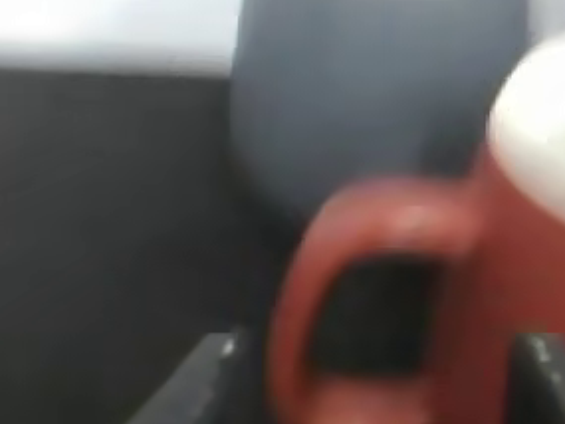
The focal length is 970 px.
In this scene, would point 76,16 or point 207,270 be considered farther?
point 76,16

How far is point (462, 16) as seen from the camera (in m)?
0.250

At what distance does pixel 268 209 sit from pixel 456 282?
0.115 metres

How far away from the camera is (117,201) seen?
0.297 m

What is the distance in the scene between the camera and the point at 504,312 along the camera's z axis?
0.164m

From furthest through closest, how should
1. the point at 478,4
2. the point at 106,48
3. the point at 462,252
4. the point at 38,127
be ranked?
the point at 106,48
the point at 38,127
the point at 478,4
the point at 462,252

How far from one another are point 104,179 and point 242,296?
0.236 ft

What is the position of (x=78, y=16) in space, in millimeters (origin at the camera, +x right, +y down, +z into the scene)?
(-79, -76, 382)

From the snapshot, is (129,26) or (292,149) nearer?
(292,149)

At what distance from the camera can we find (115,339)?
24.6cm

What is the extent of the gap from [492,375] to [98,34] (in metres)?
0.262

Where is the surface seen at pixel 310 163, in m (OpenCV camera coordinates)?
(0.008, -0.013, 0.266)

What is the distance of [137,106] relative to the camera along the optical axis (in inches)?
13.65

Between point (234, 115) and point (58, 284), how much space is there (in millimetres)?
69

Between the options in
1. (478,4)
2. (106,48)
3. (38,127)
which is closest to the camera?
(478,4)

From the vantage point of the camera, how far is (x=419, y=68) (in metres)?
0.251

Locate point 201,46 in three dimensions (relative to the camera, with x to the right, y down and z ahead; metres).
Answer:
(-0.032, -0.066, 0.387)

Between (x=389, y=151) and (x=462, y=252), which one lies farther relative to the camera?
(x=389, y=151)

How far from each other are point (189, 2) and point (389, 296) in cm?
16.7

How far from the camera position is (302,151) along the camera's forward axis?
26.6 centimetres

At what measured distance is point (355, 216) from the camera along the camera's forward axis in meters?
0.178

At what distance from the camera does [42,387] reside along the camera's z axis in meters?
0.233

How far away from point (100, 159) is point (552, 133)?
169 millimetres
